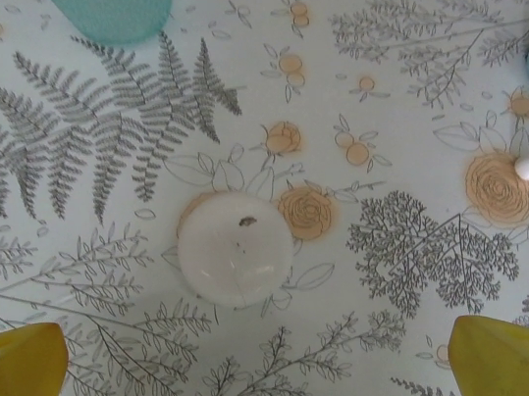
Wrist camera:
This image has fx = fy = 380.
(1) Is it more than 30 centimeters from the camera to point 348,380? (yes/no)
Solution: No.
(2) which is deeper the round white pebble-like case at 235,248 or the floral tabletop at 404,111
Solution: floral tabletop
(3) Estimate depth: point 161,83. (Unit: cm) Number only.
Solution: 19.7
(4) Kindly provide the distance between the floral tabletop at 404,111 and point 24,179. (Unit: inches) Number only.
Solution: 7.7
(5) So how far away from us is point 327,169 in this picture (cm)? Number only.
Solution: 19.5
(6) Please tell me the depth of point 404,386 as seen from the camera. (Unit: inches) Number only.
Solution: 6.7
